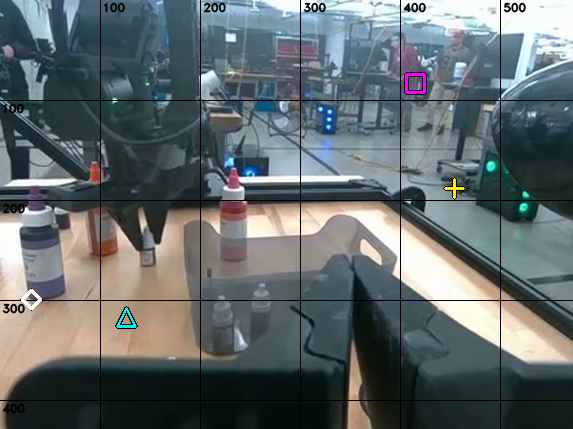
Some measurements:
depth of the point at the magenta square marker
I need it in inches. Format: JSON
{"result_in": 175.4}
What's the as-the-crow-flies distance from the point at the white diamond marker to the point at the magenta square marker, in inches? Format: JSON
{"result_in": 180.6}
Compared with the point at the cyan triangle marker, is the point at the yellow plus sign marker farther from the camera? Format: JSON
{"result": true}
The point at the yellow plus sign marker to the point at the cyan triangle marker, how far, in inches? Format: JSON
{"result_in": 152.2}
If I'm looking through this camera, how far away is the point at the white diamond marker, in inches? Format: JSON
{"result_in": 18.3}
